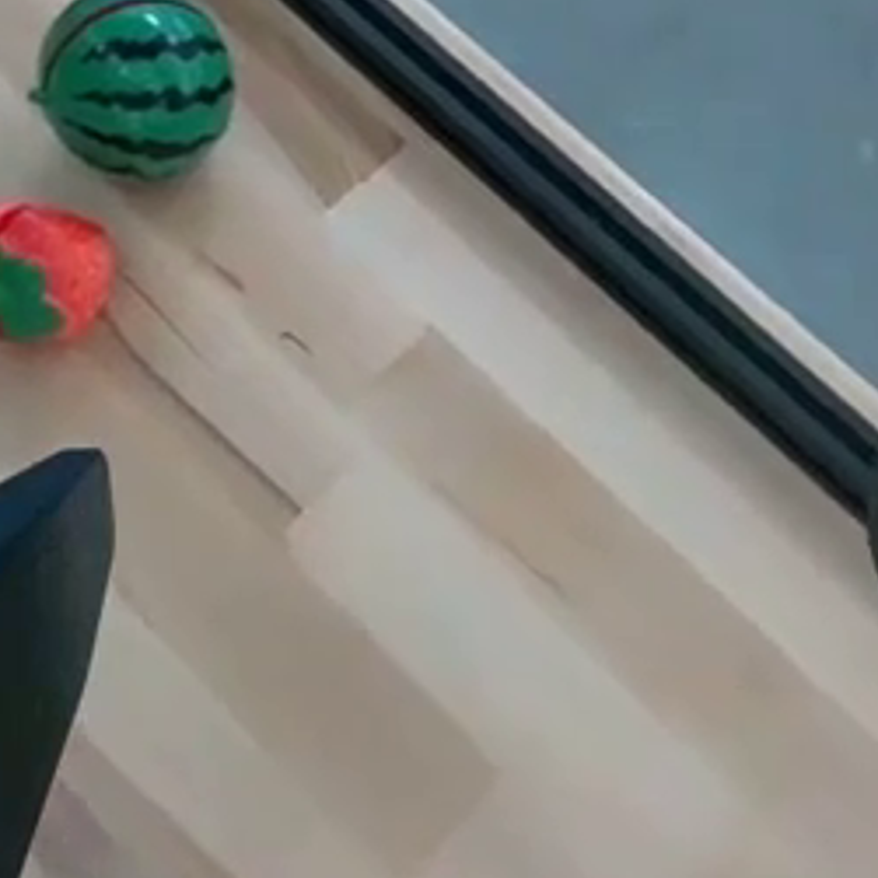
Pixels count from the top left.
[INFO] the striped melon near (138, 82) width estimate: 0.059 m
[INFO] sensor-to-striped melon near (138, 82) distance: 0.347 m
